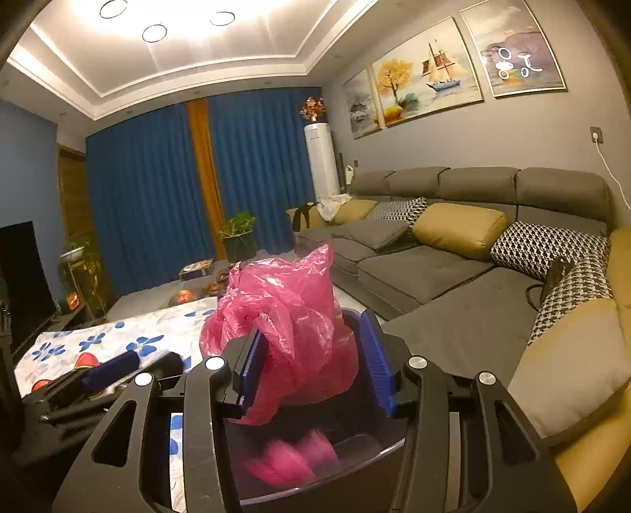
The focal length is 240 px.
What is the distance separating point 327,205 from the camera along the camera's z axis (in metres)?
2.641

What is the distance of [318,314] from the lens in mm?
125

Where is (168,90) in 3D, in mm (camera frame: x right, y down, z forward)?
(-1781, -2070, 2062)

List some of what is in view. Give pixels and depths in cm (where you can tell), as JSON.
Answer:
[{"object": "bin", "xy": [355, 442]}, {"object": "grey sofa", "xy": [454, 268], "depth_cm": 110.6}]

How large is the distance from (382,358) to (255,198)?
10.987ft

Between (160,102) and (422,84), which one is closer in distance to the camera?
(422,84)

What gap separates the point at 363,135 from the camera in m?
2.618

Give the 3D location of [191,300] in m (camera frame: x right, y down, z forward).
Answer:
(-0.623, 0.212, 1.130)

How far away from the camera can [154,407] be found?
0.186ft

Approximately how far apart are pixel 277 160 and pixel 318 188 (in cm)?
70.5

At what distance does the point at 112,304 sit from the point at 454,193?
3948 millimetres

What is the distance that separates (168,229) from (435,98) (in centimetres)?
337.8

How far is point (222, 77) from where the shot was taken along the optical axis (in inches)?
89.32

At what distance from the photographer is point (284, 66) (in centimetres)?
248.4

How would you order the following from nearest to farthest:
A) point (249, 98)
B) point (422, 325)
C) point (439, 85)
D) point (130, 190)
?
point (422, 325) → point (439, 85) → point (130, 190) → point (249, 98)

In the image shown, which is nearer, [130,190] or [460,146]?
[460,146]

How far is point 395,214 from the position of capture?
1777 millimetres

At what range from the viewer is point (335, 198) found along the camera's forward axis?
2.659 metres
